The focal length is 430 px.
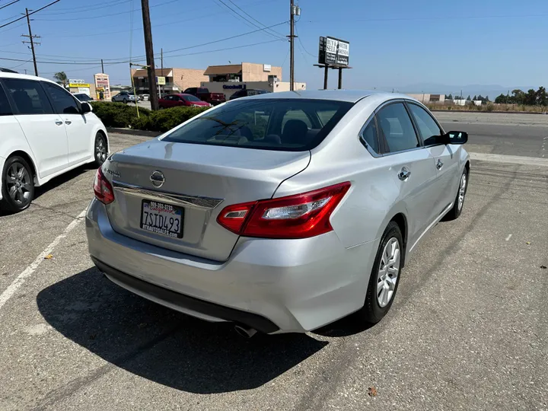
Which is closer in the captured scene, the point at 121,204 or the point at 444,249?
the point at 121,204

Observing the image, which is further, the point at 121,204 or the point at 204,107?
the point at 204,107

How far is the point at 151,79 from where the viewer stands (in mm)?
17094

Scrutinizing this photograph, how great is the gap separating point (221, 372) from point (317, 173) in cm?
133

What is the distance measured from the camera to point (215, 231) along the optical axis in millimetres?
2303

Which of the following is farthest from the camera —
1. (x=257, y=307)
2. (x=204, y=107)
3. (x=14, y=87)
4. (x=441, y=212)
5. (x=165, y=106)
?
(x=165, y=106)

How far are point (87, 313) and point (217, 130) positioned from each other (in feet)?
5.52

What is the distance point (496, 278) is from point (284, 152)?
2.57m

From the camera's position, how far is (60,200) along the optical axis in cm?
631

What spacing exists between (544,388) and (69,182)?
23.8 feet

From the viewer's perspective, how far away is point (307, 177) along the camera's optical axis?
2.33m

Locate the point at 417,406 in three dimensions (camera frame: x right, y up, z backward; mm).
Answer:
(776, -1089, -2318)

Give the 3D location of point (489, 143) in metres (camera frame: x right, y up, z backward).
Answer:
(6.94, 2.00, -13.79)

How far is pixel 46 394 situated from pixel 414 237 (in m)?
2.83

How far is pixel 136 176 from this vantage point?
259 centimetres

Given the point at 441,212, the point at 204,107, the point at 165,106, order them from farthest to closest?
the point at 165,106 → the point at 204,107 → the point at 441,212

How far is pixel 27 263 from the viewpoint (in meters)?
4.08

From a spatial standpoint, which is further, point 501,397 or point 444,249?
point 444,249

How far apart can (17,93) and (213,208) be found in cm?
505

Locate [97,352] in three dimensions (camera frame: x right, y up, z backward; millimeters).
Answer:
(-1135, -944, -2762)

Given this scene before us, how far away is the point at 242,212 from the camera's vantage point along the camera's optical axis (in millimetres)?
2236

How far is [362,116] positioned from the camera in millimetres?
3041

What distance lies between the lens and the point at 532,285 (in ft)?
12.4
